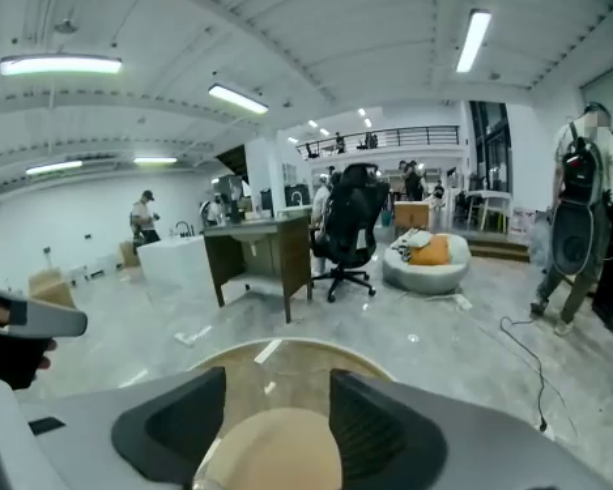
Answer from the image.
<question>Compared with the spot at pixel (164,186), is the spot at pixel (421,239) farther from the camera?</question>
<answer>no</answer>
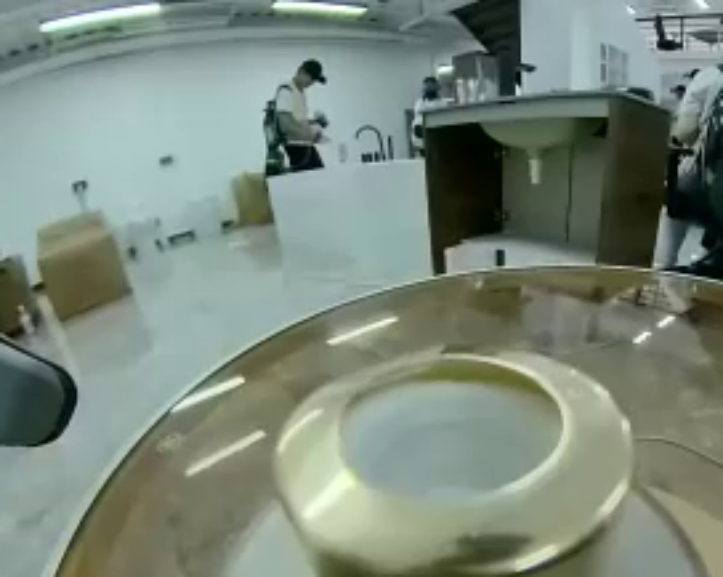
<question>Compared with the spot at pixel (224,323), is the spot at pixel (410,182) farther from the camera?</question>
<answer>yes</answer>
